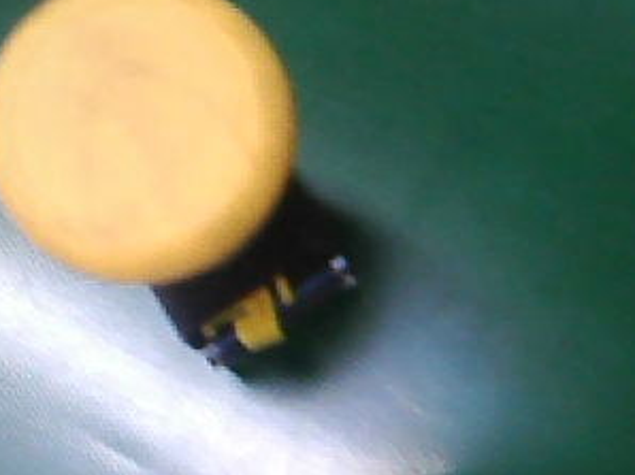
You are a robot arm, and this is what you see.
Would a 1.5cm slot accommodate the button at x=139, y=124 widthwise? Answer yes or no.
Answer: No
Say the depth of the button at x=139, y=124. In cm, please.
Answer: 11.3
